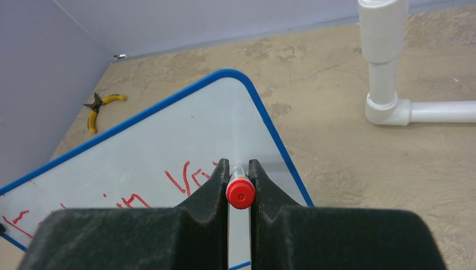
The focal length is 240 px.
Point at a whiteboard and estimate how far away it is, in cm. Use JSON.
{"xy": [144, 164], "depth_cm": 20.9}
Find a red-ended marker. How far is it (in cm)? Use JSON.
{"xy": [240, 188], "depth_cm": 9.6}
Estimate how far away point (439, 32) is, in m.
0.350
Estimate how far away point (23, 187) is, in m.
0.217
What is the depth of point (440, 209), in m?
0.252
